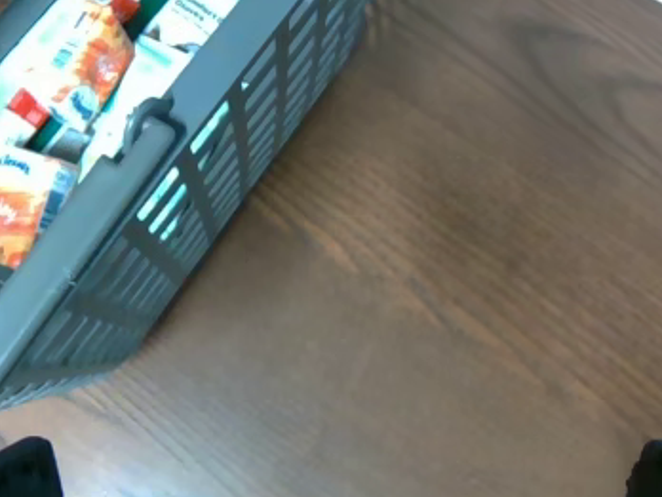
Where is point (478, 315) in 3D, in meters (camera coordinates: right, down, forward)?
(0.111, 0.050, 0.463)

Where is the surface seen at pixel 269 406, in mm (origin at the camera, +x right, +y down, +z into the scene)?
(-44, 113, 441)

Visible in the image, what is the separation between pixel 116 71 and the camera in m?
0.435

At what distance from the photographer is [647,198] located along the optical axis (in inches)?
19.35

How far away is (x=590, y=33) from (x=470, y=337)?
0.286 metres

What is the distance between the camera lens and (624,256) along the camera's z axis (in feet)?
1.571

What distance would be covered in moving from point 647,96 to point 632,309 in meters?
0.184

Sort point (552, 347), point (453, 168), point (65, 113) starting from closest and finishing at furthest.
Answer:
point (65, 113) < point (552, 347) < point (453, 168)

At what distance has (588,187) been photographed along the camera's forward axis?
1.614 ft

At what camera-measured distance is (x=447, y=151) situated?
0.495m

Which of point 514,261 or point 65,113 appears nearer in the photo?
point 65,113

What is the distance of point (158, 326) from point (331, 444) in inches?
5.95

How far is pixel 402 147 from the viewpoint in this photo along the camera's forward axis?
0.494 m

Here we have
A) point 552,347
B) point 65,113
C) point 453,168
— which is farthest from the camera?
point 453,168

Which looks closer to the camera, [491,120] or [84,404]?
[84,404]

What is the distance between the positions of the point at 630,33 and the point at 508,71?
4.62 inches

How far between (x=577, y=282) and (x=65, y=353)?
0.365 meters

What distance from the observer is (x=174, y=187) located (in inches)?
10.48

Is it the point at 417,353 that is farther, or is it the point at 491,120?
the point at 491,120

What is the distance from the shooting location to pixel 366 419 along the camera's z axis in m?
0.441

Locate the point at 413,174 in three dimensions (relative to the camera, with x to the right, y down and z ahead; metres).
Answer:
(0.066, -0.059, 0.489)

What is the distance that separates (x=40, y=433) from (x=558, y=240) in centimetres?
40.7

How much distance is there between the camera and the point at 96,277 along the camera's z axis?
0.246 metres
